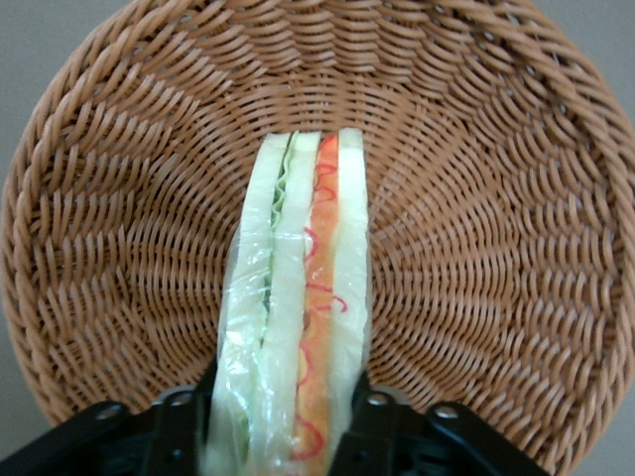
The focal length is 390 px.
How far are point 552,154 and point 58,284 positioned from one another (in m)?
0.243

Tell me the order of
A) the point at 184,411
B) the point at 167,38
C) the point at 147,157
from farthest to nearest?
the point at 147,157 > the point at 167,38 > the point at 184,411

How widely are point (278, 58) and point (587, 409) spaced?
224 millimetres

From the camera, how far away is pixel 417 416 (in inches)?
4.49

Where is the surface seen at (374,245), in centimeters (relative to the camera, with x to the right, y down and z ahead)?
(3.0, 0.1, 21.5)

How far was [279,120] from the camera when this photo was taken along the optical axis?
0.661 ft

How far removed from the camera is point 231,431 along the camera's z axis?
0.368 ft

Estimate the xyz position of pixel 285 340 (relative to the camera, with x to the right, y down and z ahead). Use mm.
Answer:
(-11, 31, 121)

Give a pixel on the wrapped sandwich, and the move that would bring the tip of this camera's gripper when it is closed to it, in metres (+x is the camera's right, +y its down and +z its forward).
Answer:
(298, 297), offset (0.005, -0.035, -0.037)

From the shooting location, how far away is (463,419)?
4.07 inches

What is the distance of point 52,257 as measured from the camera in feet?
0.583

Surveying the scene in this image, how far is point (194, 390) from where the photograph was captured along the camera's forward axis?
0.124 meters

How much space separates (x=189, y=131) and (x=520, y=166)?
0.170 m

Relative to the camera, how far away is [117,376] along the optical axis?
0.203m

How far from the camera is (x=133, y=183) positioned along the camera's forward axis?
197 millimetres

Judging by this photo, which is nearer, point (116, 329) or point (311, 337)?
point (311, 337)

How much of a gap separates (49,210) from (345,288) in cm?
14.1

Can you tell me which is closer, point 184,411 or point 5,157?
point 184,411
